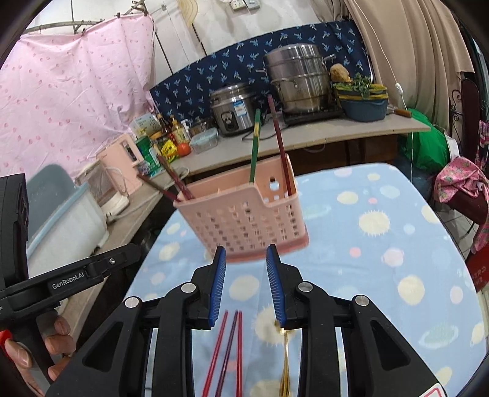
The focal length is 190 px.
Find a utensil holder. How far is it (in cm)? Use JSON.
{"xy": [243, 216], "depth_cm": 27.4}
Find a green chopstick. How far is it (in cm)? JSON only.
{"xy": [252, 174], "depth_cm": 29.5}
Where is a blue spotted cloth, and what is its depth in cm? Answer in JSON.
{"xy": [182, 95], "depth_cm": 108.5}
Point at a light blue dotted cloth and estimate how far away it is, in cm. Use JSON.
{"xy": [379, 243], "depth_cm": 25.0}
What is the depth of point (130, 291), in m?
0.356
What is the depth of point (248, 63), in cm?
89.5
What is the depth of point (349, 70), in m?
0.744
